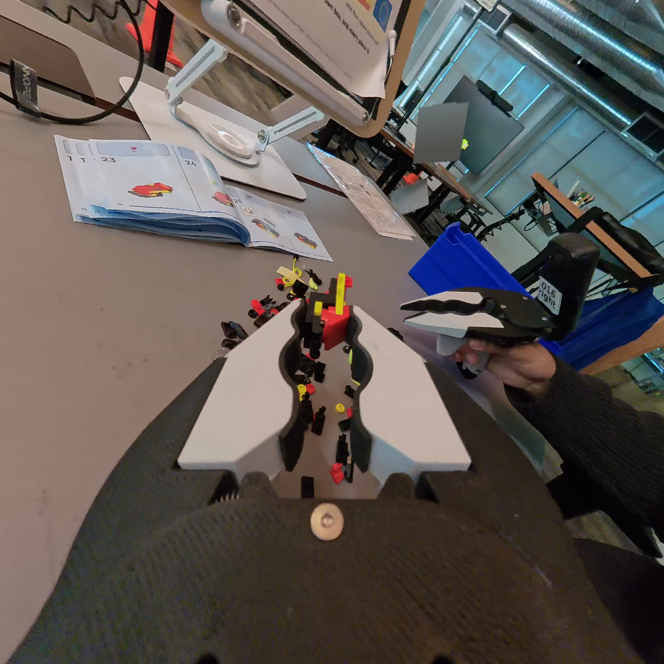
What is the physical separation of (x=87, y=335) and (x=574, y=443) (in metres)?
0.491

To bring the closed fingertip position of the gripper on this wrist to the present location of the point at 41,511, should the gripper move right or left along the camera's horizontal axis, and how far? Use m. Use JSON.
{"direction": "left", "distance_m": 0.118}

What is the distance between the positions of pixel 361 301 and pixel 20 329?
30.6 centimetres

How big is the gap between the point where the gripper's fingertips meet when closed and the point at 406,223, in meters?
0.711

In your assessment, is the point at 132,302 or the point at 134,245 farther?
the point at 134,245

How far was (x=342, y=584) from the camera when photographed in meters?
0.043

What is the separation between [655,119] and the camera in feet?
13.394

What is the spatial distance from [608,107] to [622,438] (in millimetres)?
6810

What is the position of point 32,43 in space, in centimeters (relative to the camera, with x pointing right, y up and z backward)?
(-30.1, 29.0, -28.0)

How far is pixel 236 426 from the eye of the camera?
72 millimetres

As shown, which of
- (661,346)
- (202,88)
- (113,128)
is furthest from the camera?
(202,88)

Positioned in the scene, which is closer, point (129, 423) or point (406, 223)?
point (129, 423)

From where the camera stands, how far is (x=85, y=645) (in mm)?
38

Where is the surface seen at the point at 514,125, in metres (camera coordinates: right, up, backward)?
(3.082, 3.503, -4.715)

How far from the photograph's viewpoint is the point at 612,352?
204.9 centimetres

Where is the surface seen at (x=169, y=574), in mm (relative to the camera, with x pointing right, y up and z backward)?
(-26, -38, -44)

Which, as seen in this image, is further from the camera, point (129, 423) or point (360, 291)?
point (360, 291)

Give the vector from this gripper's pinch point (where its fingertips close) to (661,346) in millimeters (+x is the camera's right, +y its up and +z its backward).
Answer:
(2336, -116, -1821)

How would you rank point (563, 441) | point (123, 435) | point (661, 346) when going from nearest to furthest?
point (123, 435), point (563, 441), point (661, 346)

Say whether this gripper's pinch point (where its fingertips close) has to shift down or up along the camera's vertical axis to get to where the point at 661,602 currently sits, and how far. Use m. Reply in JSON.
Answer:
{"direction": "down", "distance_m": 0.222}

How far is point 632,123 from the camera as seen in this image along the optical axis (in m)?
4.249

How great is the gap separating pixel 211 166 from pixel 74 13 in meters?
2.853

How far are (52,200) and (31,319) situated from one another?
0.337 ft

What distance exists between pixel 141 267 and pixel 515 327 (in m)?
0.353

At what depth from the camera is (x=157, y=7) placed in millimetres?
1282

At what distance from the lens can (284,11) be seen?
24.5 centimetres

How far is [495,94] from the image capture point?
4.794 m
